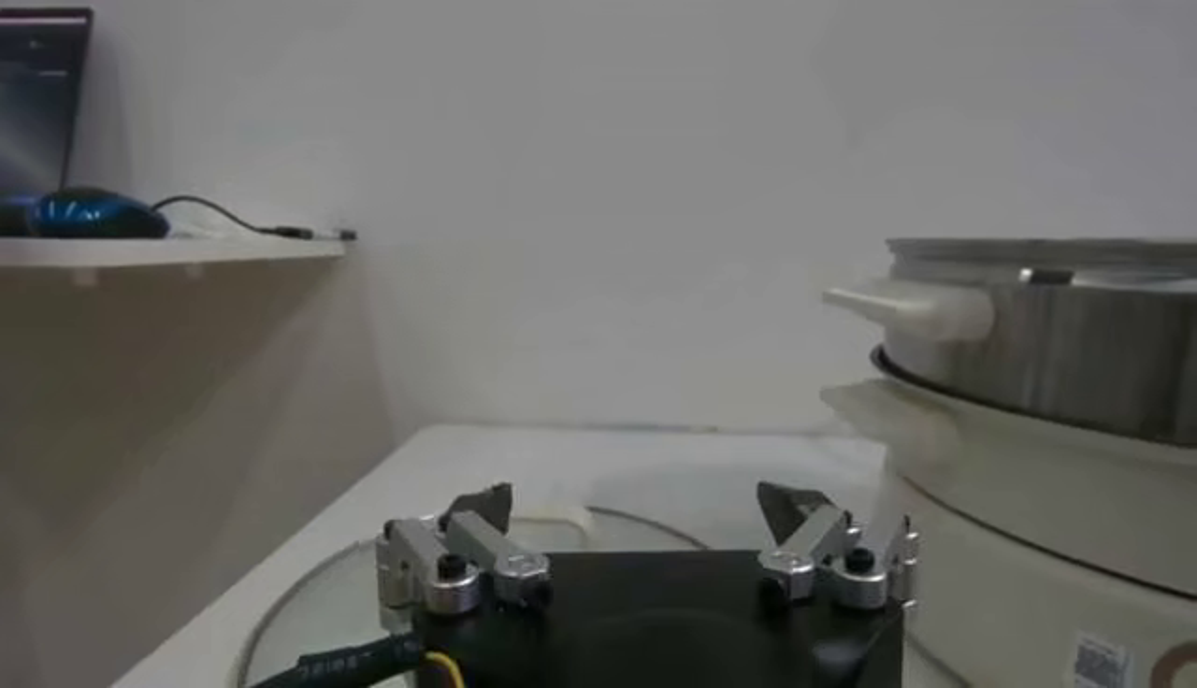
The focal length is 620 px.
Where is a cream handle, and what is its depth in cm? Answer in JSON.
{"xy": [932, 311], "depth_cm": 26.5}
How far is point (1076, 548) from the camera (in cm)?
24.3
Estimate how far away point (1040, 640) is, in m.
0.253
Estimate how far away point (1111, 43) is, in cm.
59.1
